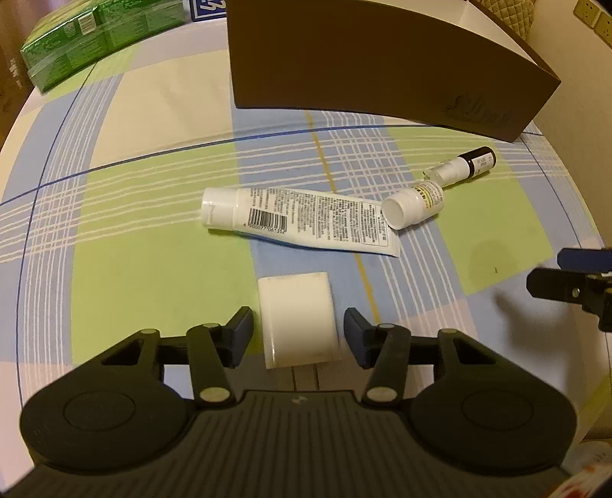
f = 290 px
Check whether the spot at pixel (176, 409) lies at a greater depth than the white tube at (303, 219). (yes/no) no
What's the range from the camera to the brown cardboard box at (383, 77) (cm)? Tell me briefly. Roughly 21.8 centimetres.
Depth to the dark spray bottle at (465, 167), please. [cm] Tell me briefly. The dark spray bottle at (465, 167) sits about 21.9 centimetres away.
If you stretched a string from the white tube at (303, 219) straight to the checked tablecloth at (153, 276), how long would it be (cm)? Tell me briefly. ~11.2 centimetres
